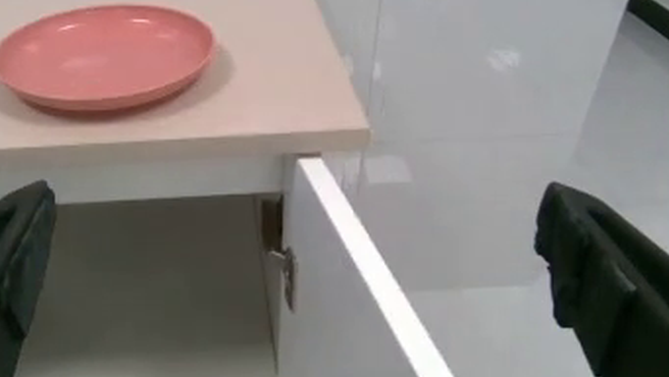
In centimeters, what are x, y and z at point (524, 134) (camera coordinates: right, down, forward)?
(34.7, -9.9, 125.3)

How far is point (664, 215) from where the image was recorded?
156.8 cm

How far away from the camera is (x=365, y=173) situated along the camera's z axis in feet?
4.011

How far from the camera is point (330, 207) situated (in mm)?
408

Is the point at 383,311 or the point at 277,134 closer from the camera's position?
the point at 383,311

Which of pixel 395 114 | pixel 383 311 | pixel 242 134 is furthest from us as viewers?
pixel 395 114

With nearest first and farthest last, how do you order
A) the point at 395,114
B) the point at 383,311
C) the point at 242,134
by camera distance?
the point at 383,311
the point at 242,134
the point at 395,114

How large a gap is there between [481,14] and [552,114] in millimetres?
273

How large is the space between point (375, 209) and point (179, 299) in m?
0.612

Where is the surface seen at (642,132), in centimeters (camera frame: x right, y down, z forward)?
(80.0, -14.5, 180.4)

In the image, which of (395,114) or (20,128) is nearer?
(20,128)

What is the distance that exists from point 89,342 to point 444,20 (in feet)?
2.395

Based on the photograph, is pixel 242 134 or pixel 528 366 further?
pixel 528 366

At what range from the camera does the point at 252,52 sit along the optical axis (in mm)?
532

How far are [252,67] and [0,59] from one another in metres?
0.192

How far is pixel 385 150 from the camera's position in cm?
121.6

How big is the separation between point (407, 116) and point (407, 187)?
167mm

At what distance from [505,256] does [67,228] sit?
0.940 m

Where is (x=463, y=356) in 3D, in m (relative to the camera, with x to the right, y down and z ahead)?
(0.238, 0.317, 1.231)

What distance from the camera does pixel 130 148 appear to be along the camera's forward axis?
0.414m

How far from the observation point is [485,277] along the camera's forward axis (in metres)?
1.452

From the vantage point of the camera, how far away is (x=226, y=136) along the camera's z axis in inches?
16.82

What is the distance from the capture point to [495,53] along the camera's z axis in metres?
1.124
